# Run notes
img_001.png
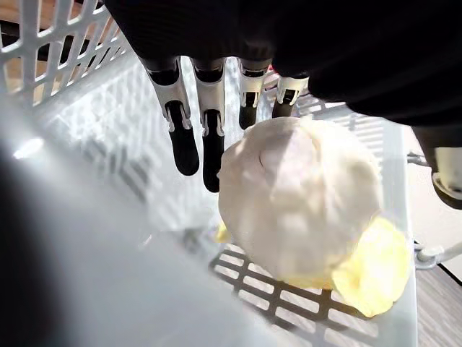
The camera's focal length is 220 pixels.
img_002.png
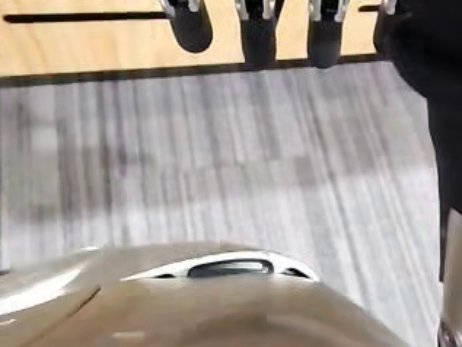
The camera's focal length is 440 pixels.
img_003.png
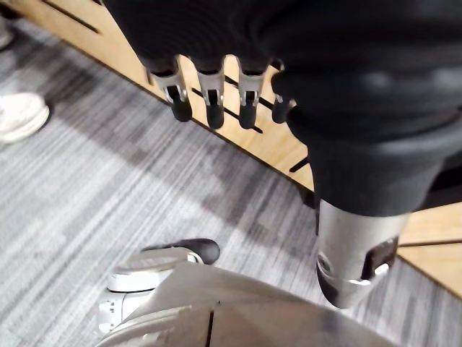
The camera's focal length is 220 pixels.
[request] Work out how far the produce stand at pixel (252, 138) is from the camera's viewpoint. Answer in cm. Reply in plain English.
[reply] The produce stand at pixel (252, 138) appears at a camera distance of 54.9 cm.
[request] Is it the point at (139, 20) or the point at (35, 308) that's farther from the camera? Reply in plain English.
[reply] Between the point at (139, 20) and the point at (35, 308), the object deeper in the scene is the point at (35, 308).
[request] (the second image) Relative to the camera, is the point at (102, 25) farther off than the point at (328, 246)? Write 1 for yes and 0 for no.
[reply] 0
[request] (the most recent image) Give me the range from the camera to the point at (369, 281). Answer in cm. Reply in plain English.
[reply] The distance from the camera to the point at (369, 281) is 9.2 cm.
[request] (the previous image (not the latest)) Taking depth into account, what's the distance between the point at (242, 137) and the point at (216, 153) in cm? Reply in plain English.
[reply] The real-world distance between the point at (242, 137) and the point at (216, 153) is approximately 5.2 cm.
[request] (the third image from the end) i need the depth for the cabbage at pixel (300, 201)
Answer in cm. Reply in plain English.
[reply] The picture puts the cabbage at pixel (300, 201) at a depth of 10.4 cm.
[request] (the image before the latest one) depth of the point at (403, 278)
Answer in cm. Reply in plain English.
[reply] Along the camera's viewing axis, the point at (403, 278) is 65.8 cm out.
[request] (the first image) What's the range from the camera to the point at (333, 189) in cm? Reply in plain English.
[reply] The z-distance from the camera to the point at (333, 189) is 10.4 cm.
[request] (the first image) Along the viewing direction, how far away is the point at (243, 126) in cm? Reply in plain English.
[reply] In camera coordinates, the point at (243, 126) has a depth of 16.4 cm.
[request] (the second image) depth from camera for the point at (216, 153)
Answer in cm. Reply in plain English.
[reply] The estimated depth of the point at (216, 153) from the camera is 70.6 cm.
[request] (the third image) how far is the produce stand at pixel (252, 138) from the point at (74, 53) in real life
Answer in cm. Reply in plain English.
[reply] The distance separating the point at (74, 53) and the produce stand at pixel (252, 138) is roughly 63.2 cm.
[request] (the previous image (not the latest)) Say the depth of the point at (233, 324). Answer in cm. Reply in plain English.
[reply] The distance between the lens and the point at (233, 324) is 15.4 cm.
